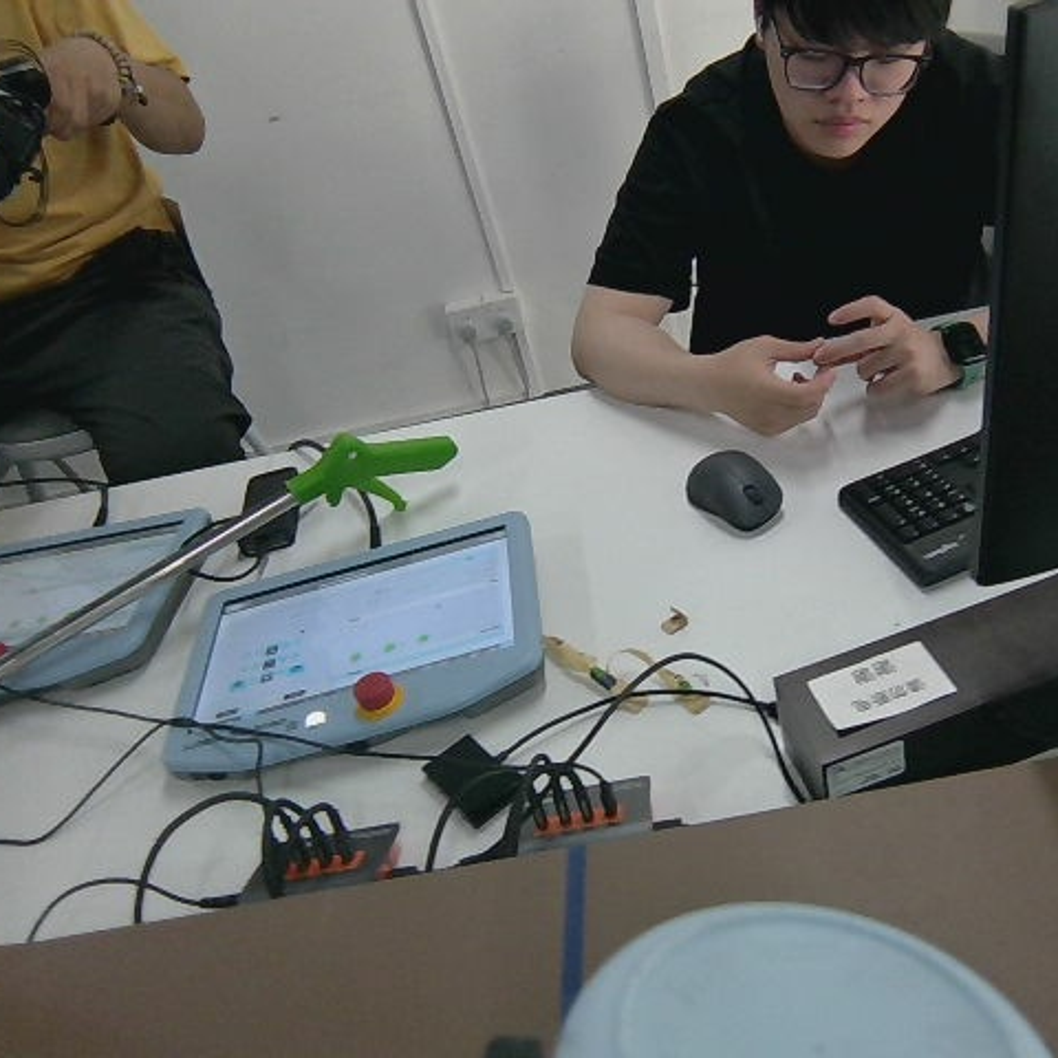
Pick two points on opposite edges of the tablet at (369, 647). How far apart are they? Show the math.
Physical size ≈ 29.6 cm
Edges: (179, 701), (537, 600)
Size in the image = √((537 − 179)² + (701 − 600)²) = 372 px
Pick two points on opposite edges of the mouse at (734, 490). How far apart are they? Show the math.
Physical size ≈ 6.4 cm
Edges: (720, 517), (753, 457)
Size in the image = √((753 − 720)² + (517 − 457)²) = 68 px
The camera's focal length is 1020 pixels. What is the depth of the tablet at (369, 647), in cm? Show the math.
Depth = focal length × physical size ÷ size in the image = 1020 × 29.6 ÷ 372 = 81.2 cm
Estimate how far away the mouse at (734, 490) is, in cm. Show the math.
Depth = focal length × physical size ÷ size in the image = 1020 × 6.4 ÷ 68 = 96.0 cm
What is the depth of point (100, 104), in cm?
121.1
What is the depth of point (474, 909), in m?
0.525
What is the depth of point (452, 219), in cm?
224.4
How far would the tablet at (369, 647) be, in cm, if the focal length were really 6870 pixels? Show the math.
Depth = focal length × physical size ÷ size in the image = 6870 × 29.6 ÷ 372 = 546.6 cm
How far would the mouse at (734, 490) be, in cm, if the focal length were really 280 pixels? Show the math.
Depth = focal length × physical size ÷ size in the image = 280 × 6.4 ÷ 68 = 26.4 cm
